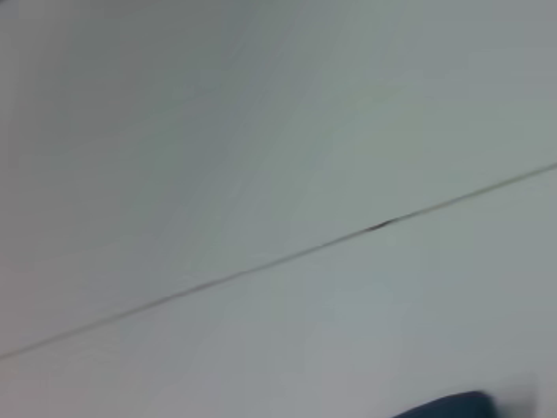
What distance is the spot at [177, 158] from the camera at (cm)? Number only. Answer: 60.6
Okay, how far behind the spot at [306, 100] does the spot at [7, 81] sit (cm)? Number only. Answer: 38.7
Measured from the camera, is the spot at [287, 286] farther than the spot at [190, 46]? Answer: no
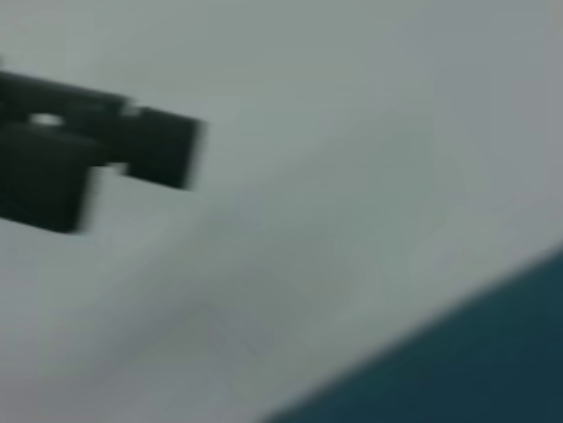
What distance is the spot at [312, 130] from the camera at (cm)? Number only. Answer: 41.4
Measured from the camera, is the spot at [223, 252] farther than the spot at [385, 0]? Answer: no
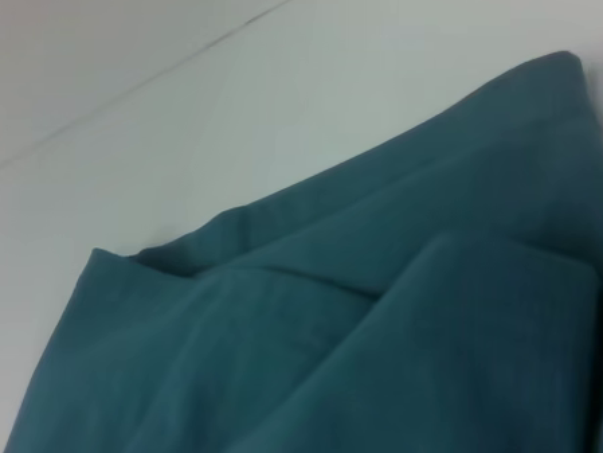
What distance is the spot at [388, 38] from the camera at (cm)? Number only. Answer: 34.0
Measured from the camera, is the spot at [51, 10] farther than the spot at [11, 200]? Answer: yes
